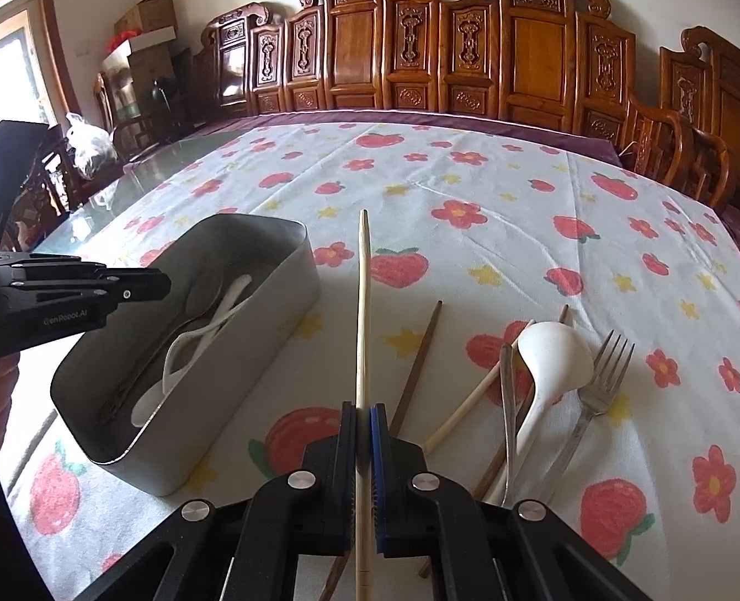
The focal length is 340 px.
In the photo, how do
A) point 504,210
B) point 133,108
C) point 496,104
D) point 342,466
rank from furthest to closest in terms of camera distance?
1. point 133,108
2. point 496,104
3. point 504,210
4. point 342,466

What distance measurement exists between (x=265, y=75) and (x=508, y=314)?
1.657 m

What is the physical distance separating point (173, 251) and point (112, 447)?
0.539 ft

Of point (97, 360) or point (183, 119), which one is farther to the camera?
point (183, 119)

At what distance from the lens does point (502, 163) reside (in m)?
0.431

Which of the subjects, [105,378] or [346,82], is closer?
[105,378]

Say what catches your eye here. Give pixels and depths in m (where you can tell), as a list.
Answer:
- fork (600,384): 0.178 m
- white ladle-spoon (553,356): 0.172 m
- dark chopstick (418,367): 0.205 m
- pale bamboo chopstick (362,301)
- box (277,312): 0.212 m

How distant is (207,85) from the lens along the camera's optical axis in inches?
57.88

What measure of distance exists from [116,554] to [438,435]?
0.217 metres

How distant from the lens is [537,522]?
0.057m

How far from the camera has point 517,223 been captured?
31.6cm

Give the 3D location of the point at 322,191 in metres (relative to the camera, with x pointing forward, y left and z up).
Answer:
(0.400, 0.057, 0.135)

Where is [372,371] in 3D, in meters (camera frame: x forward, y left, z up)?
(0.208, -0.001, -0.044)

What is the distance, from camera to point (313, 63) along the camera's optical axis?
119.8 centimetres

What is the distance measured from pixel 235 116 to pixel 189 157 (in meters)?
1.095

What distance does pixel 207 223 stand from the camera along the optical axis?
10.65 inches

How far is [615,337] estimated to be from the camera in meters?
0.204

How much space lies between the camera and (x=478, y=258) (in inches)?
10.95
